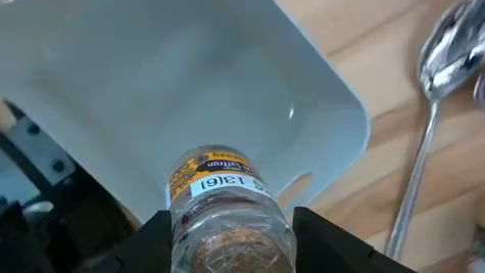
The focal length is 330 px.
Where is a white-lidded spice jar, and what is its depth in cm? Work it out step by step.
Position in the image: (233, 255)
Edge pixels: (173, 235), (290, 226)
Size in the image = sqrt((290 - 173)^2 + (235 - 226)^2) = 117 px
Actual size: about 3.3 cm
Distance from the camera = focal length * actual size / size in the image = 330 * 3.3 / 117 = 9.3 cm
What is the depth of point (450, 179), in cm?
24.3
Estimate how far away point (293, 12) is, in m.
0.223
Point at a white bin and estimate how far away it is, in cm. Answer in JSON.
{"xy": [153, 66], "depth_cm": 23.8}
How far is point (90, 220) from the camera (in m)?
0.209
